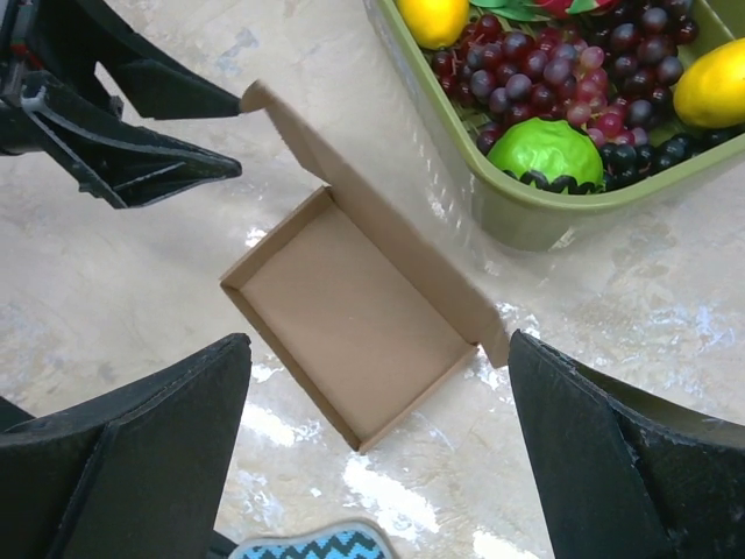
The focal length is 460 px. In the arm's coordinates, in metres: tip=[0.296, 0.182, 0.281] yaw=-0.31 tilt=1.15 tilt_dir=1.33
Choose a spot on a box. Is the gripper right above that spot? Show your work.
Box: pixel (366, 313)
Going straight down, the gripper lands at: (425, 385)
Error right in the picture ≈ -0.054 m
Error up in the picture ≈ 0.065 m
Picture right, in the arm's axes = (cos(yaw), sin(yaw)) = (cos(-0.31), sin(-0.31)) = (0.952, -0.305)
Picture up, in the arm's axes = (-sin(yaw), cos(yaw)) = (0.305, 0.952)
Move = error right × picture right + error up × picture up = -0.054 × (0.952, -0.305) + 0.065 × (0.305, 0.952) = (-0.032, 0.078) m
Target = tip + move = (0.296, 0.182) + (-0.032, 0.078) = (0.264, 0.260) m
Distance to move = √((-0.032)² + 0.078²) = 0.084 m
Lined up (within 0.02 m)? 0.084 ≥ 0.02, so no
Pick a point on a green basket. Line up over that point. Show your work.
Green basket: pixel (503, 212)
Going straight down, the gripper lands at: (425, 385)
Error right in the picture ≈ 0.062 m
Error up in the picture ≈ 0.110 m
Picture right, in the arm's axes = (cos(yaw), sin(yaw)) = (cos(-0.31), sin(-0.31)) = (0.952, -0.305)
Picture up, in the arm's axes = (-sin(yaw), cos(yaw)) = (0.305, 0.952)
Move = error right × picture right + error up × picture up = 0.062 × (0.952, -0.305) + 0.110 × (0.305, 0.952) = (0.093, 0.086) m
Target = tip + move = (0.296, 0.182) + (0.093, 0.086) = (0.389, 0.268) m
Distance to move = √(0.093² + 0.086²) = 0.127 m
Lined up to begin with (within 0.02 m)? 0.127 ≥ 0.02, so no
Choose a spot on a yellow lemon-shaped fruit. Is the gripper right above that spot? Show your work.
Yellow lemon-shaped fruit: pixel (710, 92)
Going straight down, the gripper lands at: (425, 385)
Error right in the picture ≈ 0.209 m
Error up in the picture ≈ 0.193 m
Picture right, in the arm's axes = (cos(yaw), sin(yaw)) = (cos(-0.31), sin(-0.31)) = (0.952, -0.305)
Picture up, in the arm's axes = (-sin(yaw), cos(yaw)) = (0.305, 0.952)
Move = error right × picture right + error up × picture up = 0.209 × (0.952, -0.305) + 0.193 × (0.305, 0.952) = (0.258, 0.120) m
Target = tip + move = (0.296, 0.182) + (0.258, 0.120) = (0.554, 0.302) m
Distance to move = √(0.258² + 0.120²) = 0.285 m
Lined up (within 0.02 m)? 0.285 ≥ 0.02, so no
